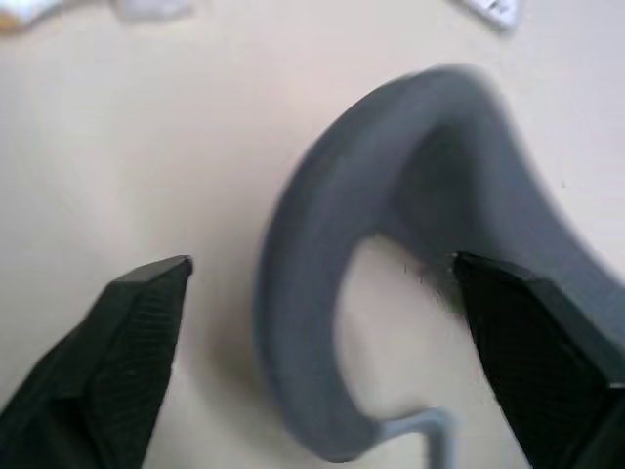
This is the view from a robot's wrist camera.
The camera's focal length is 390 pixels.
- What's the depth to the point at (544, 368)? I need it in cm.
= 6.6
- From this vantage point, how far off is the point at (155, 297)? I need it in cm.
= 7.8
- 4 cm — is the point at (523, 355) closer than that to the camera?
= No.
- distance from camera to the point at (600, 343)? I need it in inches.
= 2.4
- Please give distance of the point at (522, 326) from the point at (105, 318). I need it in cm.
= 7.5
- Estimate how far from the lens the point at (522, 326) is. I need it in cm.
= 7.1
